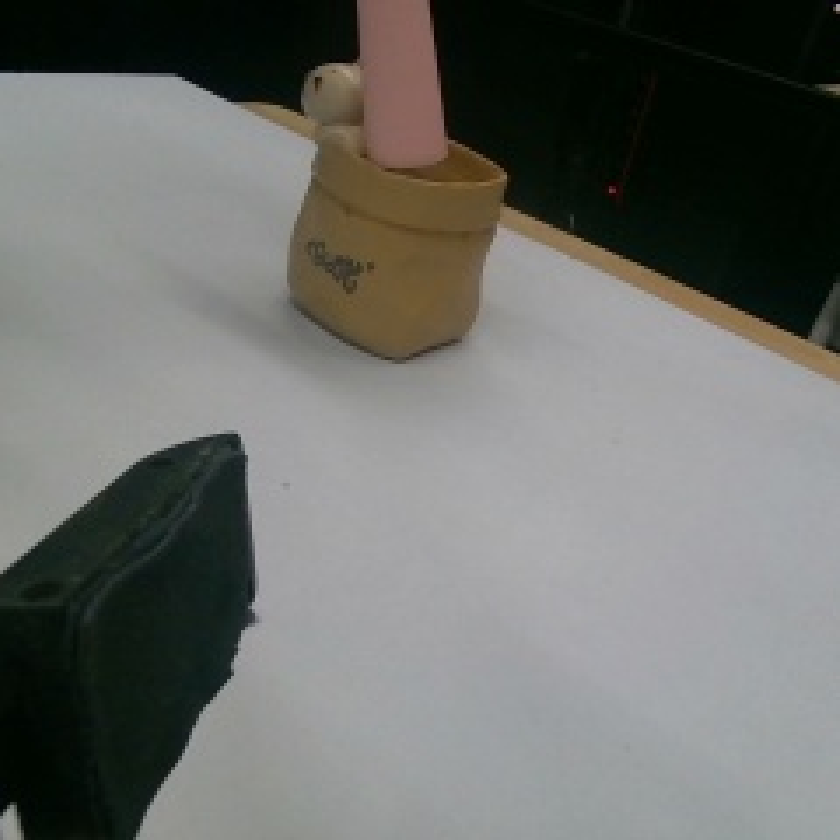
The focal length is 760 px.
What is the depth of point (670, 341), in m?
0.401
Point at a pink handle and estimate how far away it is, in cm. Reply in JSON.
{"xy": [397, 50], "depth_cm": 27.2}
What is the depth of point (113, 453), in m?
0.233
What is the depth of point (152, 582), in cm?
6.9
